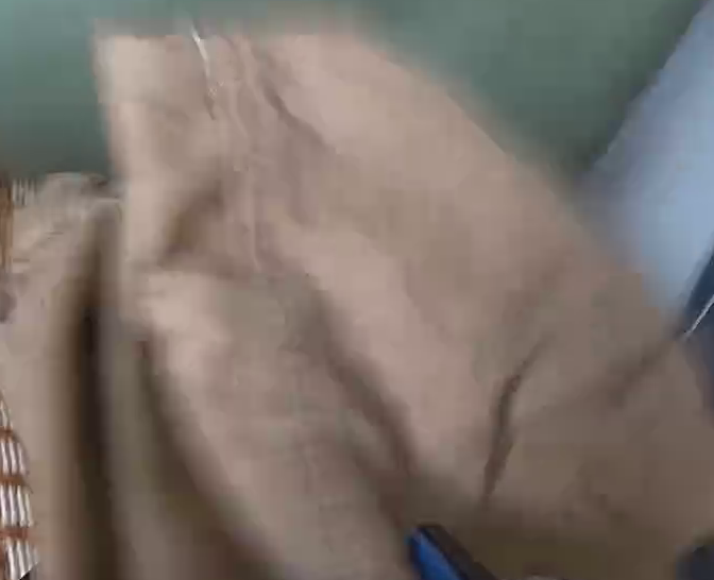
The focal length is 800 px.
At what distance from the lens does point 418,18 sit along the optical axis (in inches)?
10.44

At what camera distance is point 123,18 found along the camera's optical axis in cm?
22.5

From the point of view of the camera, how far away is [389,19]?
0.856ft

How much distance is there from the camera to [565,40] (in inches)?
11.68

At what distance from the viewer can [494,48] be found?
28.6 cm

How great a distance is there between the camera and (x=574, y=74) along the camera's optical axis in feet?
1.021

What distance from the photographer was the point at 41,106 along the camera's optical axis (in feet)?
0.767

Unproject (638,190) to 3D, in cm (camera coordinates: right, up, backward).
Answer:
(21.5, 7.8, -57.6)

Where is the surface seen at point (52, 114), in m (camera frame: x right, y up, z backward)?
(-0.096, 0.058, -0.237)

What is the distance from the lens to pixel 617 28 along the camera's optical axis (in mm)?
303

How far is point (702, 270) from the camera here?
59.0 cm

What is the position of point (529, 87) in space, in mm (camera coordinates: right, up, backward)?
(70, 81, -306)
